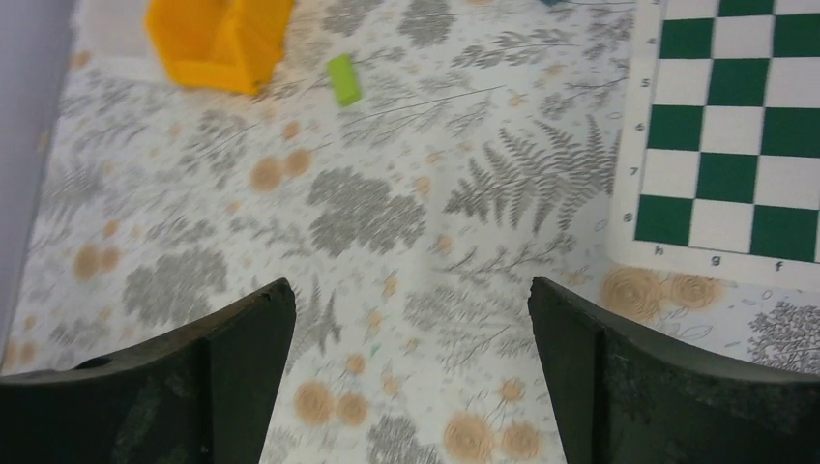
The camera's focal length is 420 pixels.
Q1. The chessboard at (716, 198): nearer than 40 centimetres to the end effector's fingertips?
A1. Yes.

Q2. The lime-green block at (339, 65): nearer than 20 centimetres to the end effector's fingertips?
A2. No.

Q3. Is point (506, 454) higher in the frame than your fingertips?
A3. No.

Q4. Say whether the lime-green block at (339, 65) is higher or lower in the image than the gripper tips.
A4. Higher.

